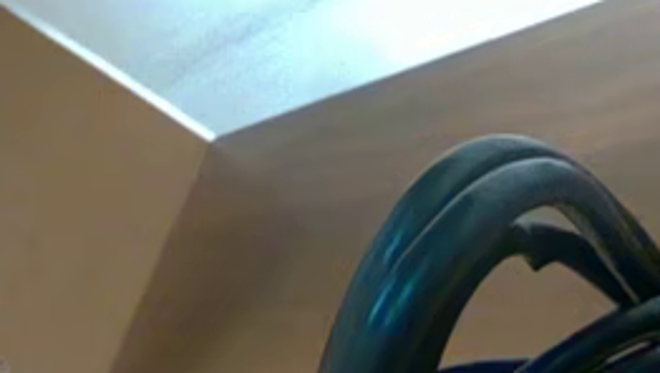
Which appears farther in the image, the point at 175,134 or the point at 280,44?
the point at 175,134

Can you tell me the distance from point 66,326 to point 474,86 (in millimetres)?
589

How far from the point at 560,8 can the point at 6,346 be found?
0.717 metres

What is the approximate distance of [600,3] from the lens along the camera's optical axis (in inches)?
26.07

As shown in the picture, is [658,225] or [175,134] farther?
[175,134]

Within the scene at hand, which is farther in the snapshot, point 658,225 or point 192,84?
point 192,84

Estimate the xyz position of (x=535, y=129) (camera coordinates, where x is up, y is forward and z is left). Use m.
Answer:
(0.044, 0.643, -0.161)

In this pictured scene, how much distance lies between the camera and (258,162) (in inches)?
39.80

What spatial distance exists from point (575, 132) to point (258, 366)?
0.367m

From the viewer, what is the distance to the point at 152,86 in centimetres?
108.5

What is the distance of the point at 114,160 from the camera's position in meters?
1.071

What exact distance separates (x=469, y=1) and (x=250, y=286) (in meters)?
0.365

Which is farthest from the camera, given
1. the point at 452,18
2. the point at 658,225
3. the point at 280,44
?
the point at 280,44

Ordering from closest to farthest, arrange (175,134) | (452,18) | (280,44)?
1. (452,18)
2. (280,44)
3. (175,134)

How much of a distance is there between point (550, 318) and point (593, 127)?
151 millimetres

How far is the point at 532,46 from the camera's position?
0.703 m

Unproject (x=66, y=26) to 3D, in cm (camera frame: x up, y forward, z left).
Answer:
(19.7, 101.5, 32.4)

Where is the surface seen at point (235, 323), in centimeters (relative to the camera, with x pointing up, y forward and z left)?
(-14.3, 84.5, 9.8)

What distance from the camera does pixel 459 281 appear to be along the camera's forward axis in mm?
83

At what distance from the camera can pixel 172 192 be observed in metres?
1.117

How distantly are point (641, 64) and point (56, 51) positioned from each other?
2.398ft

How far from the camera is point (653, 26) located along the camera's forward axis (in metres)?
0.602

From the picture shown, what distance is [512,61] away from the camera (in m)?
0.715
